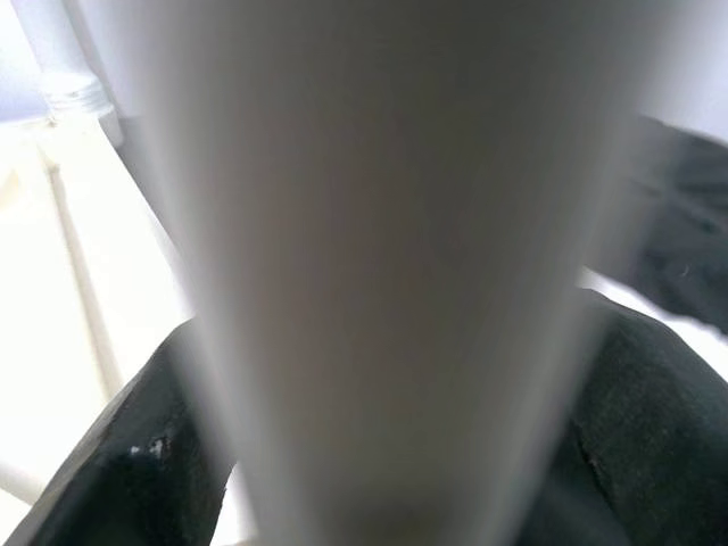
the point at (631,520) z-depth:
6.4 cm.
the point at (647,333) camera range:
6.6 cm.
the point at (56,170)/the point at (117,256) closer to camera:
The point at (117,256).
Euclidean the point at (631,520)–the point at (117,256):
26.1 cm.
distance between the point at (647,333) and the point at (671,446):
1.5 cm.
